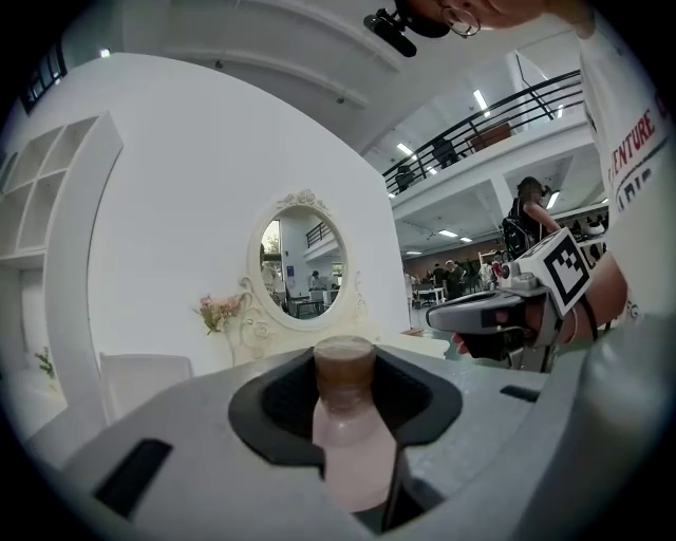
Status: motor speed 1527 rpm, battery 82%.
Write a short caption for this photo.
A gripper holds a small bottle in a bright, high-ceilinged hall while a person stands close by.

Give me the depth of point (259, 238).
25.7 inches

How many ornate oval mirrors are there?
There is one ornate oval mirror.

How far into the scene is the brown cap located at (345, 364), counting from the camera?
3.3 inches

what depth is point (427, 190) at
103.4 inches

Guess how far point (338, 306) is from the lens.
32.7 inches

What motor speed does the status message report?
The reported motor speed is 1527 rpm.

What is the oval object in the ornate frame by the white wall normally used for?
Seeing your reflection

